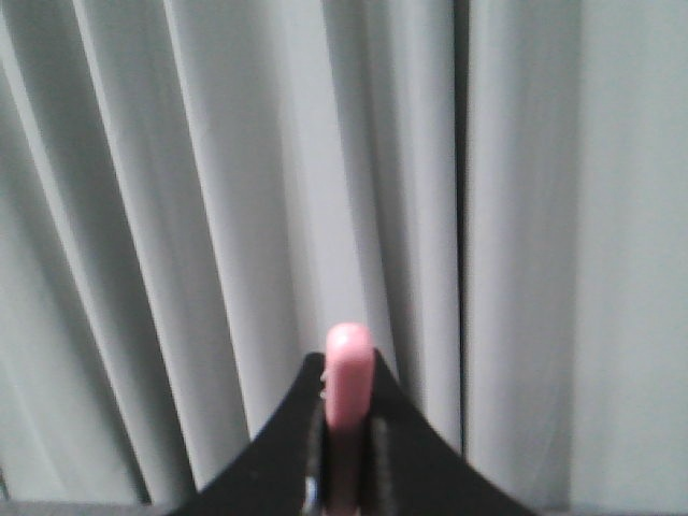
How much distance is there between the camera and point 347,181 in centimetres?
49.4

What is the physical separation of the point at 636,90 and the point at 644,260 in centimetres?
15.6

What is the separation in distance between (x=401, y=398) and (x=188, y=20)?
46.3cm

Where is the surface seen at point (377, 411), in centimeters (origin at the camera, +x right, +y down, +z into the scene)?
(0.6, 2.7, 8.7)

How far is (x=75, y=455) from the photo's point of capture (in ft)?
2.17

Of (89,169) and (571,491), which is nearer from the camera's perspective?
(89,169)

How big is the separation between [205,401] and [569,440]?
41.6 cm

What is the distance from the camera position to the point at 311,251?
0.56 meters

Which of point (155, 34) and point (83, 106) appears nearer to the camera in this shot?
point (155, 34)

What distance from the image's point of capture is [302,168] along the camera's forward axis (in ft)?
1.72

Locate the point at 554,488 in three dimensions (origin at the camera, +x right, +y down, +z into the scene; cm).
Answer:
(24.4, 27.7, 60.9)

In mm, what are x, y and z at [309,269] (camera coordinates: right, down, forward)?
(-34, 26, 569)

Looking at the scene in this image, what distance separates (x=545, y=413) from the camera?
0.58 m

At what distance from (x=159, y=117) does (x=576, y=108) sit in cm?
39.2

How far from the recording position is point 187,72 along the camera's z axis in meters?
0.48

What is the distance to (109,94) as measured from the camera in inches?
19.91

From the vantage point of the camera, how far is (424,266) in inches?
20.70

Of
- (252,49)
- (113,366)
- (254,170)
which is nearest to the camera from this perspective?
(252,49)

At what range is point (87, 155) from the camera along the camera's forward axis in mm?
555

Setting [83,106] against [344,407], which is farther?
[83,106]

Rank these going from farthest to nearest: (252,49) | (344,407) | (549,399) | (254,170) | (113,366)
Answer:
(113,366)
(549,399)
(254,170)
(252,49)
(344,407)

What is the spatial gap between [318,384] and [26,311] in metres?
0.62

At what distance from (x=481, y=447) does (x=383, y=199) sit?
0.29m
